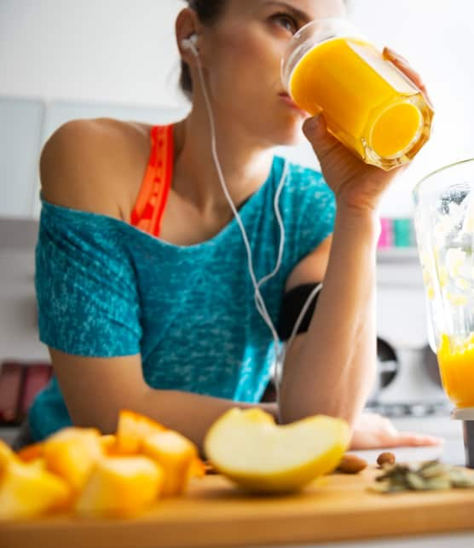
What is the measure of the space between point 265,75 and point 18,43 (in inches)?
63.2

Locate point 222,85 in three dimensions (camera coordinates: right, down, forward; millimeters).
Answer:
(-24, -308, 937)

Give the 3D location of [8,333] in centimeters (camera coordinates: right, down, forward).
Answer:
(-85, 22, 214)

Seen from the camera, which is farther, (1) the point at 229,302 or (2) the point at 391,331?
(2) the point at 391,331

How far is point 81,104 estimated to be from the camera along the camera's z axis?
2.08 metres

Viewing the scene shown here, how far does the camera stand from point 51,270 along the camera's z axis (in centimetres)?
83

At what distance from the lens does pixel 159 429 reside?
1.16 ft

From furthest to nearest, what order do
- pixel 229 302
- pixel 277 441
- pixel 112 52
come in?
1. pixel 112 52
2. pixel 229 302
3. pixel 277 441

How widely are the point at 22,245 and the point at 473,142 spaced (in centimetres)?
188

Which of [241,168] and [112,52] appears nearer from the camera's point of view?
[241,168]

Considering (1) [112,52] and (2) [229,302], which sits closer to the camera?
(2) [229,302]

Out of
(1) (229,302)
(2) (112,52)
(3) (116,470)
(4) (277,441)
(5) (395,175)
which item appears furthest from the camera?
(2) (112,52)

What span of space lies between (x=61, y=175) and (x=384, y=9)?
6.26ft

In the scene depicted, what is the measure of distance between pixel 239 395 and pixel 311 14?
2.10ft

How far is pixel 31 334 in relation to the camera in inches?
84.4

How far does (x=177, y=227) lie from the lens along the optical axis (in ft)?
3.18

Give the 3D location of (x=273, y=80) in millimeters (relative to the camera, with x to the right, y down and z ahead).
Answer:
(55, -293, 867)

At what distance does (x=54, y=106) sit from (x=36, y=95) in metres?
0.11

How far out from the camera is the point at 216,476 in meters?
0.39

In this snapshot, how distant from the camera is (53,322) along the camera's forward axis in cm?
81

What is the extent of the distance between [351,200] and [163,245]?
300 mm

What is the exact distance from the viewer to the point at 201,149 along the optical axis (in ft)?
3.40

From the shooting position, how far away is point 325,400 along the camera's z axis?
796 mm
